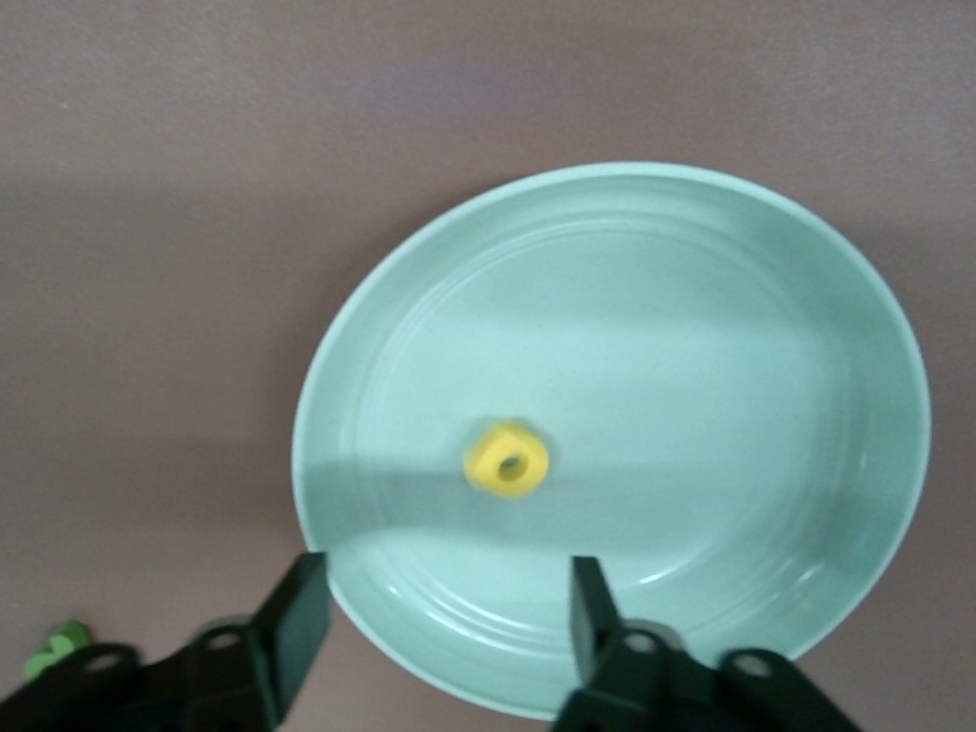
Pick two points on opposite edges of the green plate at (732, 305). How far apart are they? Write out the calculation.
True span ≈ 19.4 cm
Edges: (298, 509), (920, 352)
Apparent span = sqrt((920 - 298)^2 + (509 - 352)^2) = 642 px
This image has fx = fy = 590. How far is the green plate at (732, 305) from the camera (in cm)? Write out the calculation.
Depth = focal length * true span / apparent span = 590 * 19.4 / 642 = 17.8 cm
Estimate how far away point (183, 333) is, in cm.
19.5
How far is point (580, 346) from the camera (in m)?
0.193
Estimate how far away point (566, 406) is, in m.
0.200
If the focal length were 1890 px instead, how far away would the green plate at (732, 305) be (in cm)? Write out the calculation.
Depth = focal length * true span / apparent span = 1890 * 19.4 / 642 = 57.1 cm
